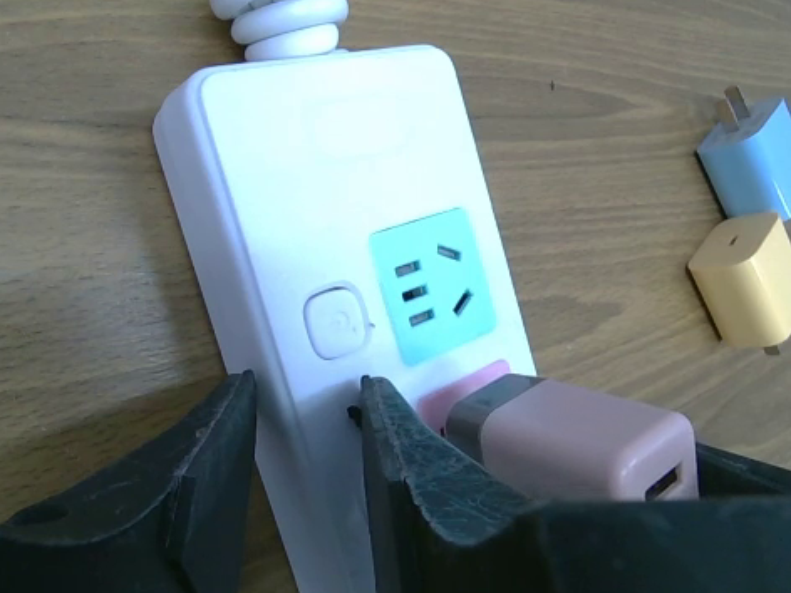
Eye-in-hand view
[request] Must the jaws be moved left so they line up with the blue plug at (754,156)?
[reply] no
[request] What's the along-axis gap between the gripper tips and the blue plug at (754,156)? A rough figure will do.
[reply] 14 centimetres
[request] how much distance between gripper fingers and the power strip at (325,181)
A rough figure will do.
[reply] 5 centimetres
